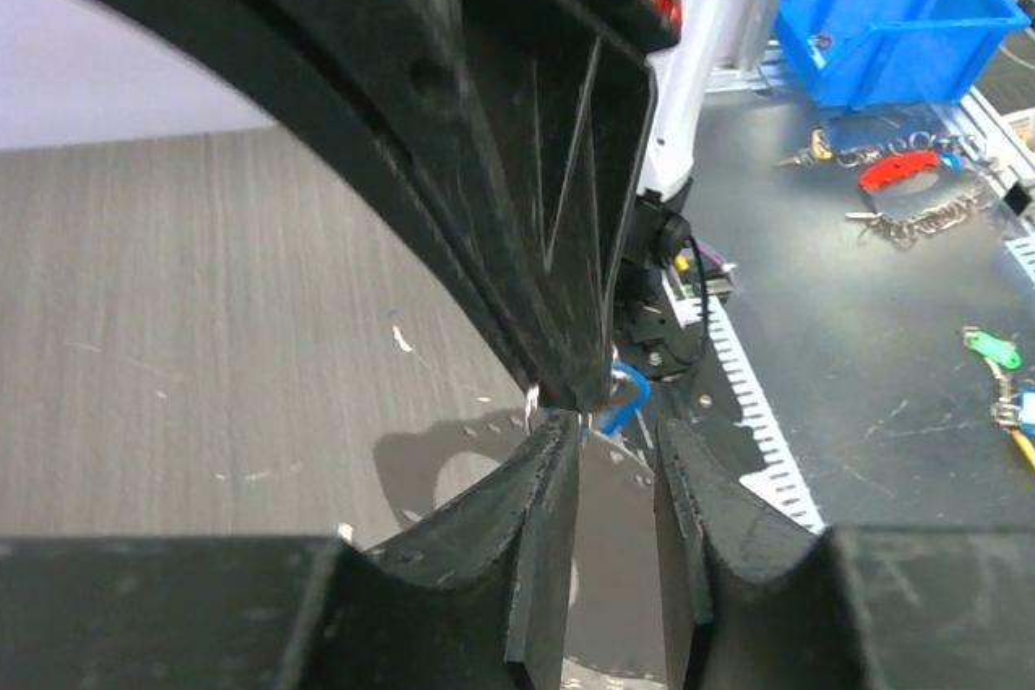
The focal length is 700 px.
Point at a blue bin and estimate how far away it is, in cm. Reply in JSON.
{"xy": [894, 25], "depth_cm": 73.8}
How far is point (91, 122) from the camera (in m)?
0.658
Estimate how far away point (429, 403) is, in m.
0.552
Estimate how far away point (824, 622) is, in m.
0.040
